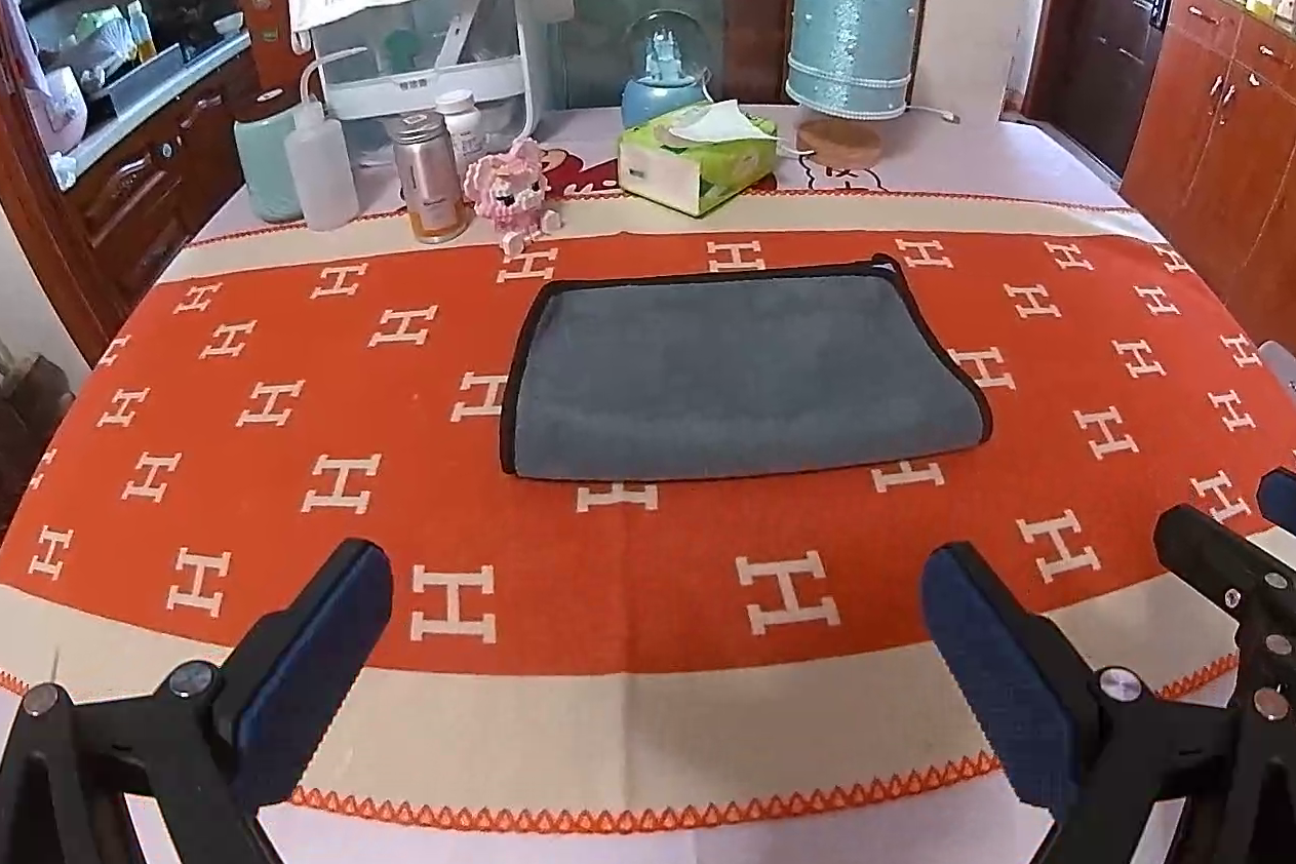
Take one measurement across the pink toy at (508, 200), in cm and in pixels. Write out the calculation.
Actual span: about 6.3 cm
Edges: (482, 217), (544, 178)
Span in the image = sqrt((544 - 482)^2 + (217 - 178)^2) = 73 px
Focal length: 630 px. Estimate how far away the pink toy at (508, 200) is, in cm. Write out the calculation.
Depth = focal length * actual span / span in the image = 630 * 6.3 / 73 = 54.4 cm
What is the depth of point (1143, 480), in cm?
33.6
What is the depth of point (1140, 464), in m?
0.347
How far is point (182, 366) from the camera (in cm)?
44.1
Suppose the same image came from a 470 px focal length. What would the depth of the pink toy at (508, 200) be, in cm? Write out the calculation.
Depth = focal length * actual span / span in the image = 470 * 6.3 / 73 = 40.6 cm
